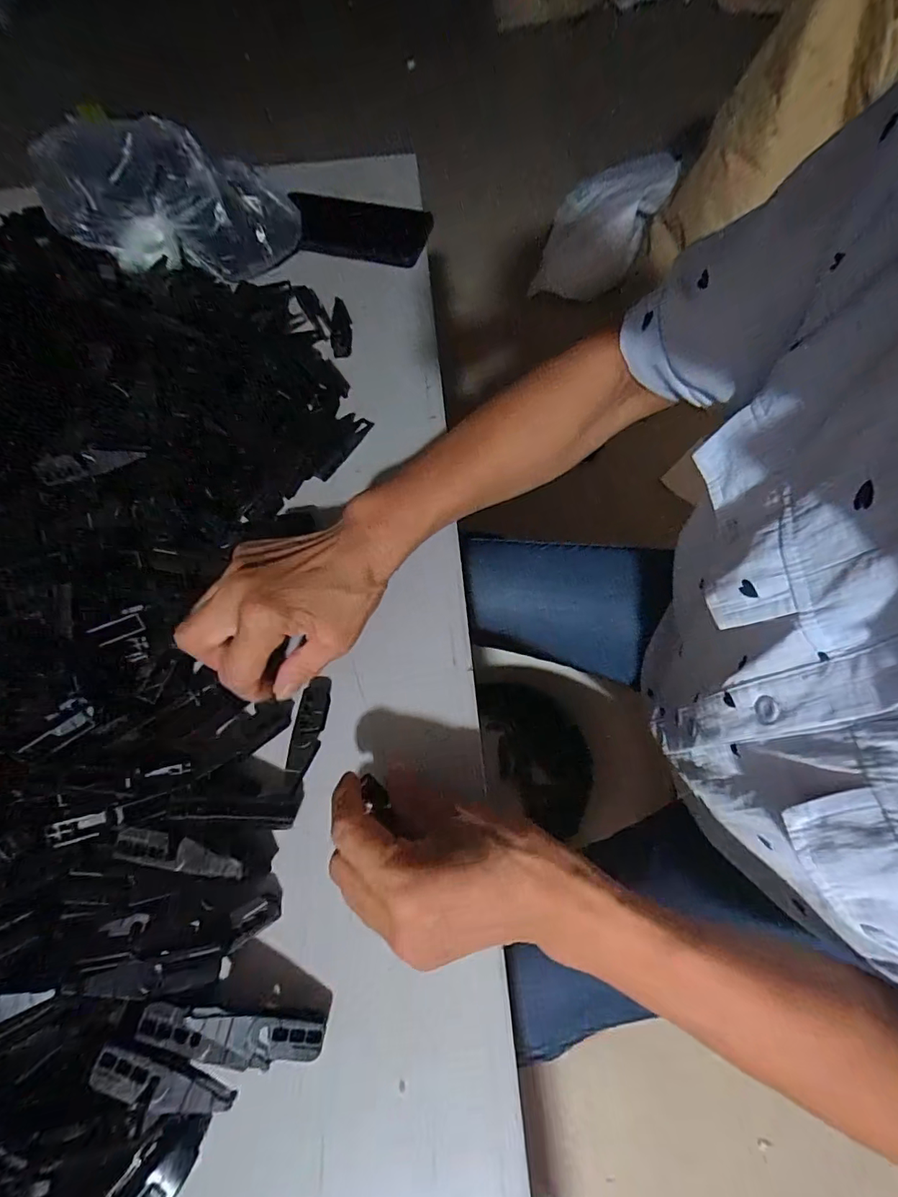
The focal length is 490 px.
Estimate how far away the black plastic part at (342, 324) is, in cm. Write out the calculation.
Edge pixels: (339, 298), (341, 359)
True size ≈ 5.7 cm
Size in pixels = √((341 - 339)² + (359 - 298)²) = 61 px
Distance = focal length · true size / size in pixels = 490 · 5.7 / 61 = 45.8 cm
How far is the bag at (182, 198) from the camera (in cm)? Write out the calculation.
Edge pixels: (40, 137), (280, 265)
True size ≈ 23.8 cm
Size in pixels = √((280 - 40)² + (265 - 137)²) = 272 px
Distance = focal length · true size / size in pixels = 490 · 23.8 / 272 = 42.9 cm
